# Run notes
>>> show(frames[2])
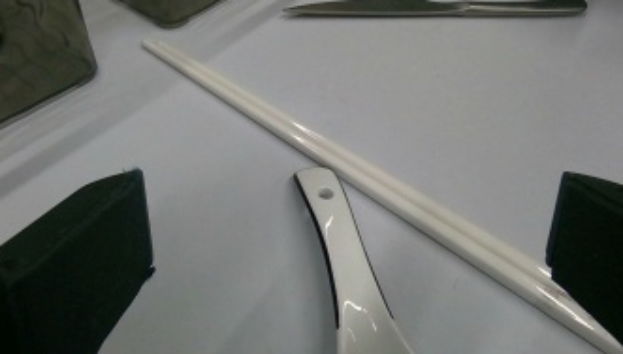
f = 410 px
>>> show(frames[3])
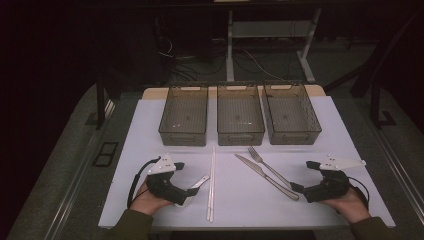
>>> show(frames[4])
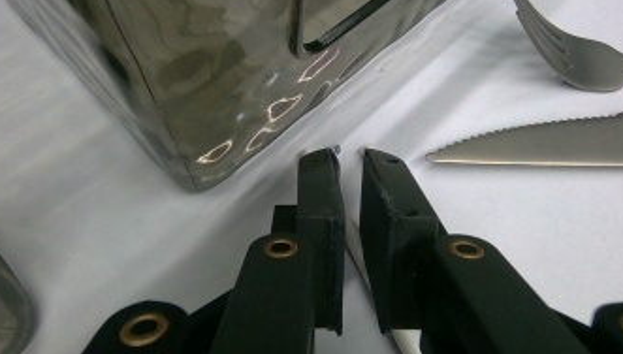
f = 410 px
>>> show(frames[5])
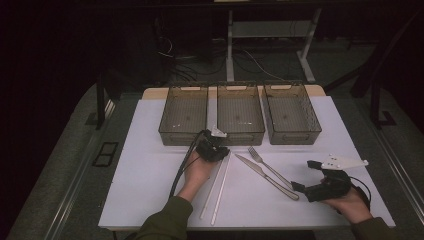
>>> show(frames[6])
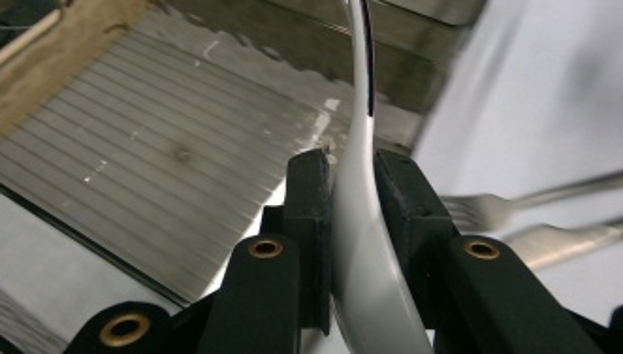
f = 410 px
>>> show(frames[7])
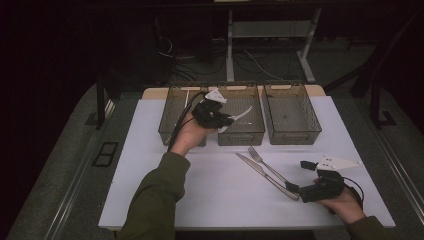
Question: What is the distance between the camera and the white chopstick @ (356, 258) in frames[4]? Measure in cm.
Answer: 9.8

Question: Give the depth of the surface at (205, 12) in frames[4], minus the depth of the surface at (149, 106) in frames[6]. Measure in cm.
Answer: -22.0

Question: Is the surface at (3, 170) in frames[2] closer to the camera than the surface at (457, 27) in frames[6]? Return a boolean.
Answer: True

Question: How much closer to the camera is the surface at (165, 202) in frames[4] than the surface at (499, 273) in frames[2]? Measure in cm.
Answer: 4.8

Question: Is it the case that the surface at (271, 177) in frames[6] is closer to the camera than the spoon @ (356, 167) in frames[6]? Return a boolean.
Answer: False

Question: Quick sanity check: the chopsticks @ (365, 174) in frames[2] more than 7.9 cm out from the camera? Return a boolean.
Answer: True

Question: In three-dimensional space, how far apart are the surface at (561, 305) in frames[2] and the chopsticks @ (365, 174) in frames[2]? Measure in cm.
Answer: 9.1

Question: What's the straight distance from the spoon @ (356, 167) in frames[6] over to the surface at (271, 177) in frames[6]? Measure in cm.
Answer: 16.7

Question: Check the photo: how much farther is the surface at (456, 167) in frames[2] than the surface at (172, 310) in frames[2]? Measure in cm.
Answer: 5.5

